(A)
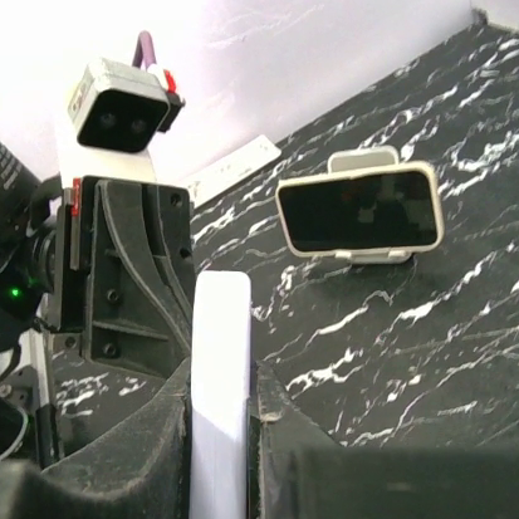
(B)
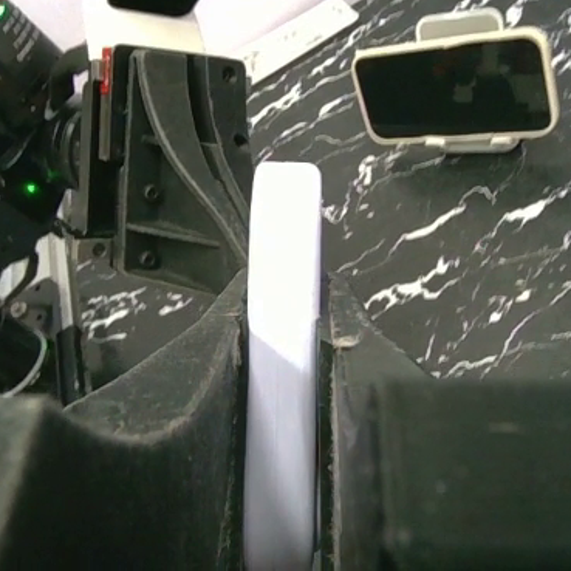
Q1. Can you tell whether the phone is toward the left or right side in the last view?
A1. right

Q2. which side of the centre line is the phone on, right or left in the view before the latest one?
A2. right

